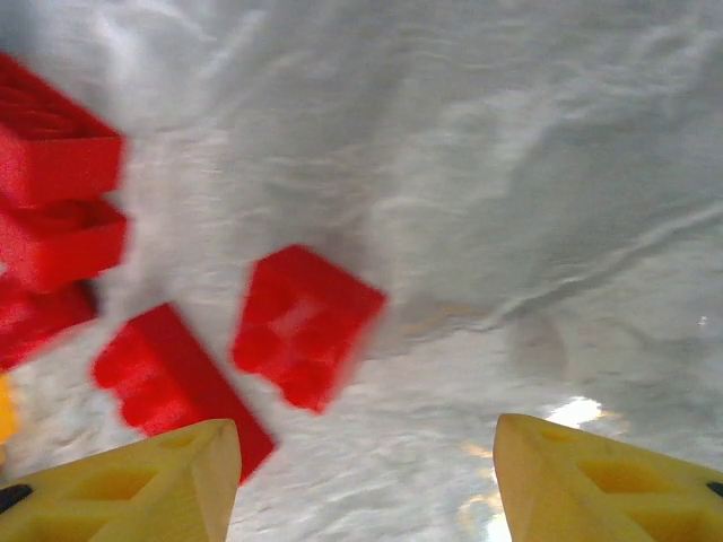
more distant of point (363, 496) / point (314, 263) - point (363, 496)
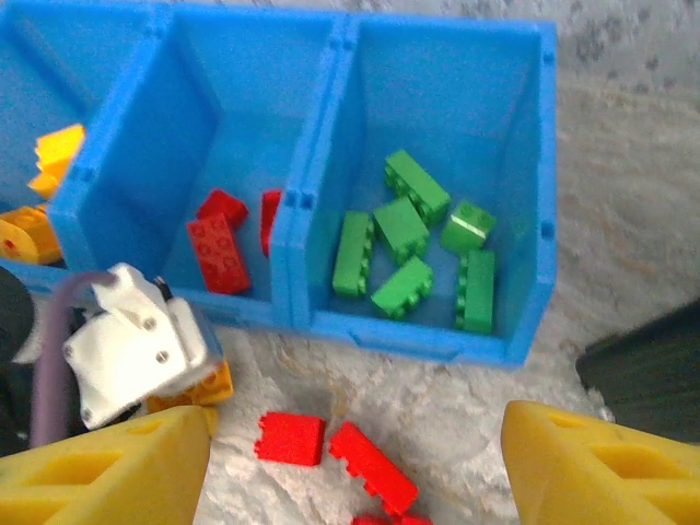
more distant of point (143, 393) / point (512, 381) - point (512, 381)
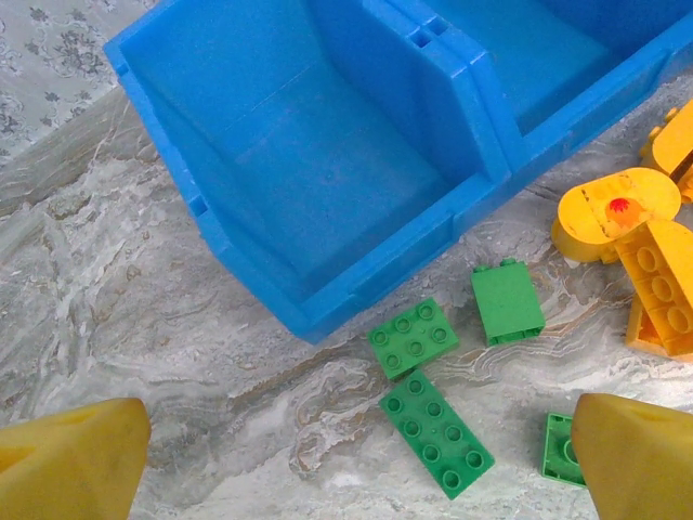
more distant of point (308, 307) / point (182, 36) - point (182, 36)
